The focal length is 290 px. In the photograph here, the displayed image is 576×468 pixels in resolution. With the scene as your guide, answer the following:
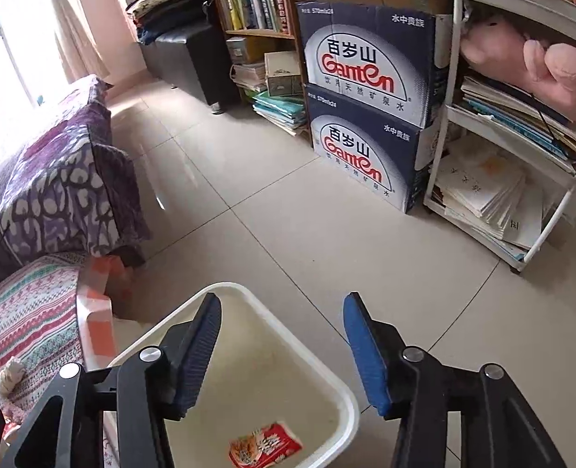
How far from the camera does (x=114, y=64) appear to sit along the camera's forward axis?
5.614ft

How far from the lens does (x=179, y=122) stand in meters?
1.186

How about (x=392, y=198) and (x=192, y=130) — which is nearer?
(x=392, y=198)

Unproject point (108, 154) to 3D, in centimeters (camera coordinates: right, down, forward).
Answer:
(-37.8, -16.7, 50.1)

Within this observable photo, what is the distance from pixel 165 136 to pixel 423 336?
119.4 cm

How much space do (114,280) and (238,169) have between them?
49.8cm

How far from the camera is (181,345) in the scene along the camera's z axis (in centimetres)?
8.3

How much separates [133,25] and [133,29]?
12.9 centimetres

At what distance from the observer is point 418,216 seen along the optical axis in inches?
25.73

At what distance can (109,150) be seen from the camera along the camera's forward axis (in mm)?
505

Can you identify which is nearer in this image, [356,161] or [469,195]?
[469,195]

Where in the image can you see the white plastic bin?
(331, 391)

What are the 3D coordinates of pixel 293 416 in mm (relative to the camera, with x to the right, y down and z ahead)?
(9, 286, 382)

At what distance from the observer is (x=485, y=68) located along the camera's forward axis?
0.331m

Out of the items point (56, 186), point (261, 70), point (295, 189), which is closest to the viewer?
point (56, 186)

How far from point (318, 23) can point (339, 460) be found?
0.865 m

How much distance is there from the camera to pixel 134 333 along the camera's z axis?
382 millimetres

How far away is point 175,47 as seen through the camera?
975mm
